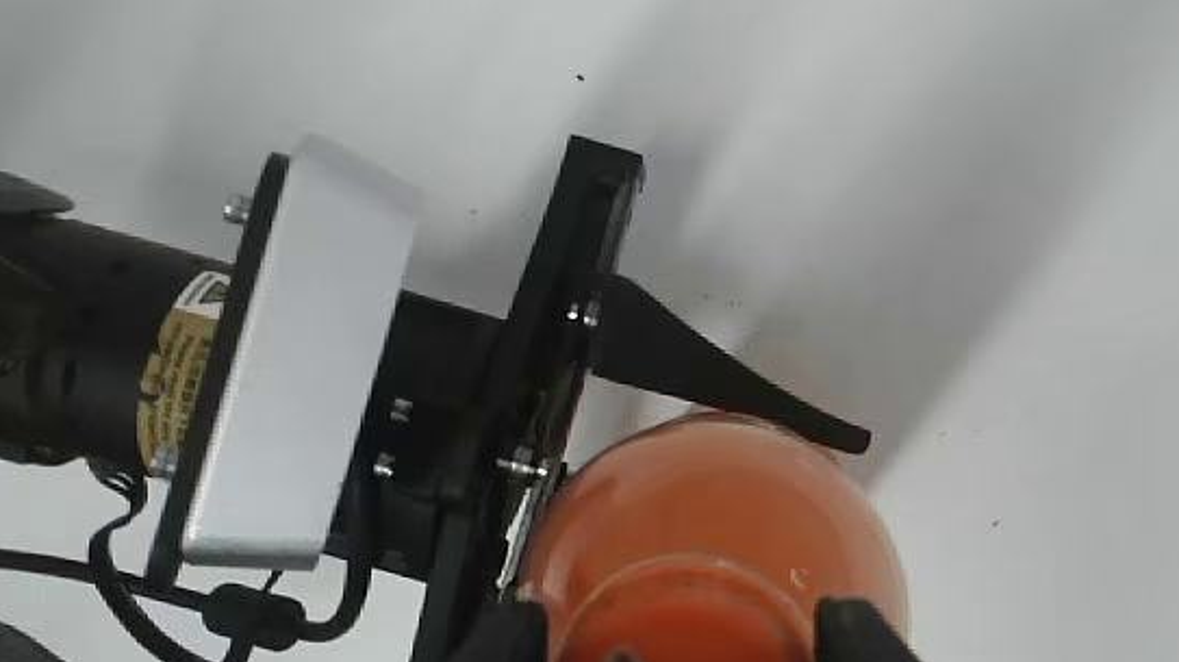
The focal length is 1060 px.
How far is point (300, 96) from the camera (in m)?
0.347
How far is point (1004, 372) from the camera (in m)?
0.324
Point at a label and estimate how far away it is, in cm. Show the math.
Location: (172, 378)
Edges: (145, 463), (204, 272)
Apparent size = √((204 - 145)² + (463 - 272)²) = 200 px
Physical size ≈ 4.6 cm
Depth = focal length × physical size / apparent size = 1060 × 4.6 / 200 = 24.4 cm
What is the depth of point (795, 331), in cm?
33.1
